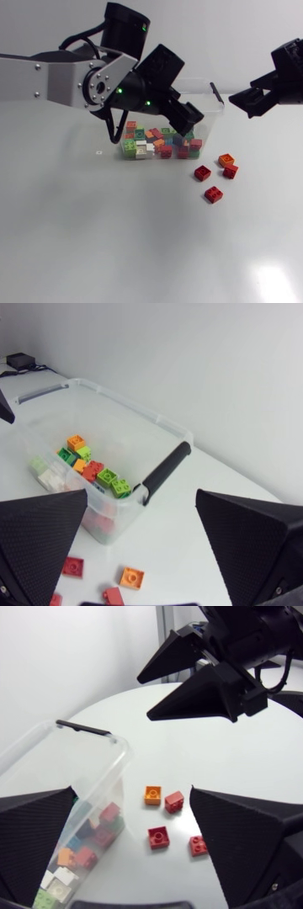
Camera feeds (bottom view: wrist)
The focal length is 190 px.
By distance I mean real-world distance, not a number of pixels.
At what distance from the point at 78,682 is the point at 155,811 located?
1.843 ft

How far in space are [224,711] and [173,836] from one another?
0.239 m

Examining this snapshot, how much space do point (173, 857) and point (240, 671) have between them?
285mm

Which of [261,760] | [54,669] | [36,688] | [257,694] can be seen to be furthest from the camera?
[54,669]

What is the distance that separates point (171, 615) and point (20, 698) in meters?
0.664

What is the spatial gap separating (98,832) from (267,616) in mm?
333

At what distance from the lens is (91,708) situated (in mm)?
691

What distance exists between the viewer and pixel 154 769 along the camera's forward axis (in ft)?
1.452

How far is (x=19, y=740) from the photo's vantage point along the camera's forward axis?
0.253 metres

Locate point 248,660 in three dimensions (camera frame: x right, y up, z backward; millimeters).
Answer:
(98, 91, -151)

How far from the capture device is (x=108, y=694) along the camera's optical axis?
832mm

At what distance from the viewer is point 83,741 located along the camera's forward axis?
10.52 inches

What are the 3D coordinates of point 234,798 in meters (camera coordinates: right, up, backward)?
(0.035, -0.017, -0.074)

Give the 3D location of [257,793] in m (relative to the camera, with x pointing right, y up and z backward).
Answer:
(0.232, -0.081, -0.367)

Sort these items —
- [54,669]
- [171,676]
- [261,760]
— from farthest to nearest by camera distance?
[171,676], [54,669], [261,760]

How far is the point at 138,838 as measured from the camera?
1.048 feet

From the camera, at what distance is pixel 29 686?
46.5 cm

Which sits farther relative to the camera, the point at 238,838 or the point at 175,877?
the point at 175,877

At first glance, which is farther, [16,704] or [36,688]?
[36,688]

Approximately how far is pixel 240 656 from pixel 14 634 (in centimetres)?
56.3

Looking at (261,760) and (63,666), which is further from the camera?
(63,666)

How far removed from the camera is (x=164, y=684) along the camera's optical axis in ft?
2.670

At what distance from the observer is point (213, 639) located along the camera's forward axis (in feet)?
0.503
